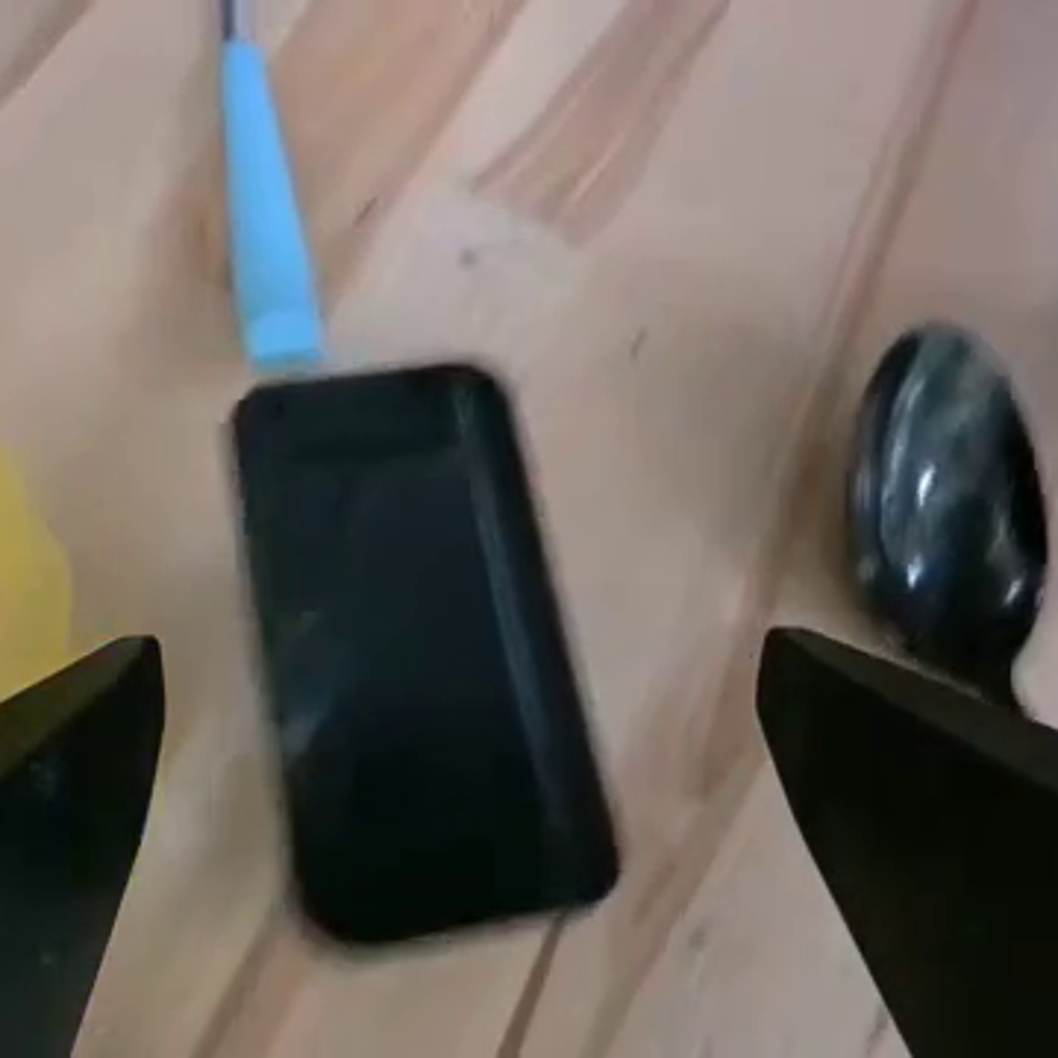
Q1. The blue-handled spoon at (260,201) and the black lid at (421,639): which one is nearer to the camera?
A1. The black lid, by the look of it.

Q2. Please estimate the real-world length of the black lid at (421,639), taking its longest visible dimension. (in centimeters)
A2. I'd guess 5.5 cm.

Q3. The black lid at (421,639): how wide? (in centimeters)
A3. I'd put it at 3.0 cm.

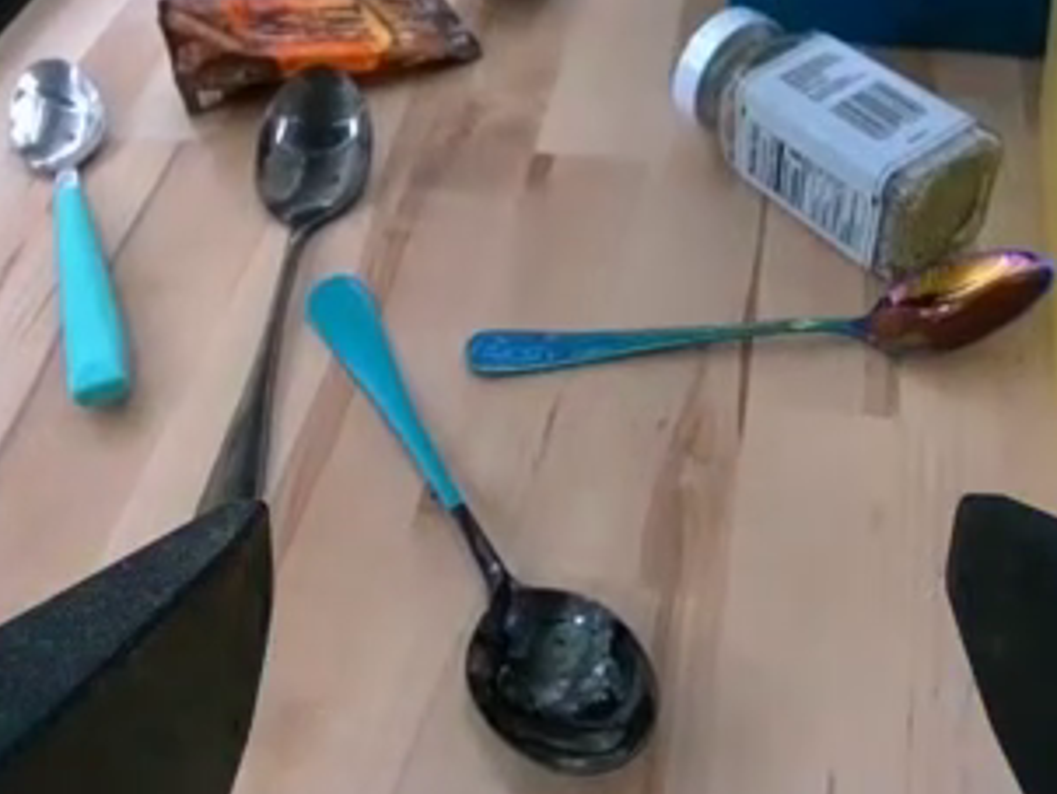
Q4. The shiny purple spoon at (764,330) and the brown snack packet at (316,29): which one is nearer to the camera?
A4. The shiny purple spoon, by the look of it.

Q5. Please estimate the real-world length of the small jar at (841,127), taking its longest visible dimension. (in centimeters)
A5. I'd guess 11.1 cm.

Q6. The small jar at (841,127): how wide? (in centimeters)
A6. I'd put it at 5.5 cm.

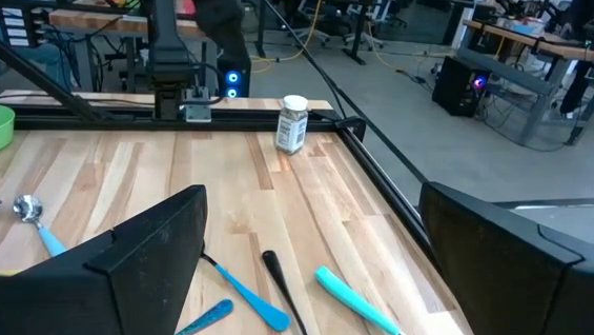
Q7. Please estimate the real-world length of the jar at (292,122), taking its longest visible dimension. (in centimeters)
A7. I'd guess 11.0 cm.

Q8. The jar at (292,122): how wide? (in centimeters)
A8. I'd put it at 5.6 cm.

